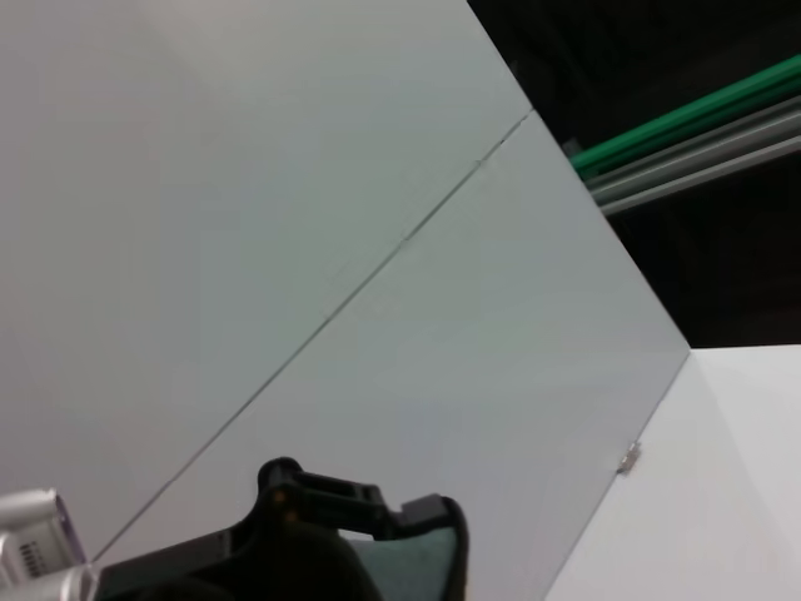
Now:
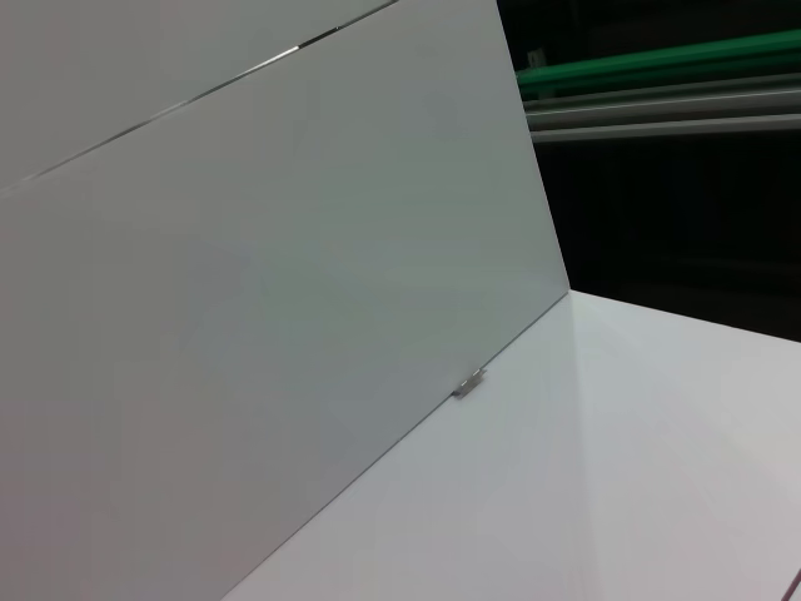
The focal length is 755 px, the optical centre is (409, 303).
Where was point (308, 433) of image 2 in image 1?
[510, 538]
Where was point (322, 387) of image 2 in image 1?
[509, 494]
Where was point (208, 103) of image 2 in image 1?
[365, 290]
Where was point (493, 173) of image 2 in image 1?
[592, 271]
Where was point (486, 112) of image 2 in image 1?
[571, 224]
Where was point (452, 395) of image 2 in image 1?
[618, 472]
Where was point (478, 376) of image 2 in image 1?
[635, 449]
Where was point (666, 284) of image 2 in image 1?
[765, 313]
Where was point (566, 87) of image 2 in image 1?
[607, 163]
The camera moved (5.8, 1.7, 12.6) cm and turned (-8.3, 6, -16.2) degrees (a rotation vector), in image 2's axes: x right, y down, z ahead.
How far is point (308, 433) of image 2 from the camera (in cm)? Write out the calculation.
In image 1: (510, 538)
Lens distortion: small
With the camera's turn undone = (510, 538) rotated by (8.3, -6, 16.2) degrees = (377, 430)
Shift in x = 377 - 308 = 69 px
Pixels from centre = 377 - 409 = -32 px
Depth = (focal length * move right - pixels from centre * move ahead) / shift = (755 * 5.8 - (-32) * 12.6) / 69 = (4379 - (-403.2)) / 69 = 4782.2 / 69 = 69.3 cm
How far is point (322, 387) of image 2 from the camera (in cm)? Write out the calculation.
In image 1: (509, 494)
Lens distortion: small
With the camera's turn undone = (509, 494) rotated by (8.3, -6, 16.2) degrees = (388, 390)
Shift in x = 388 - 322 = 66 px
Pixels from centre = 388 - 409 = -21 px
Depth = (focal length * move right - pixels from centre * move ahead) / shift = (755 * 5.8 - (-21) * 12.6) / 66 = (4379 - (-264.6)) / 66 = 4643.6 / 66 = 70.4 cm
